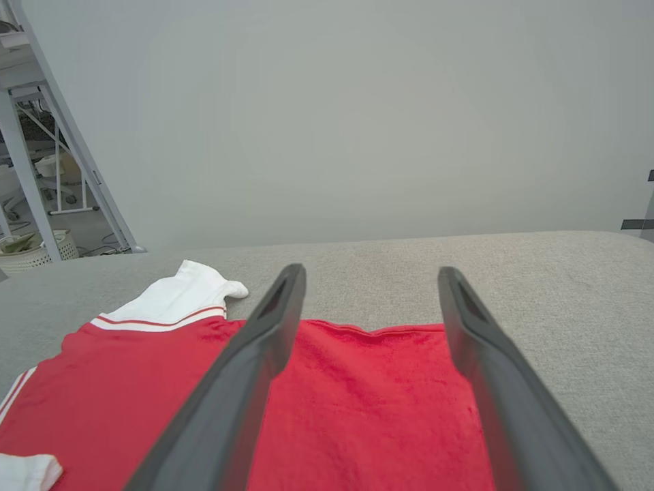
Q1. does the surface at (x=623, y=368) exceed 400 millimetres in distance from the camera
A1. No

Q2. What is the depth value of the garment near (x=347, y=402) (millimetres)?
A2. 256 millimetres

Q3. Looking at this photo, what's the depth of the surface at (x=325, y=364) (millimetres)?
A3. 287 millimetres

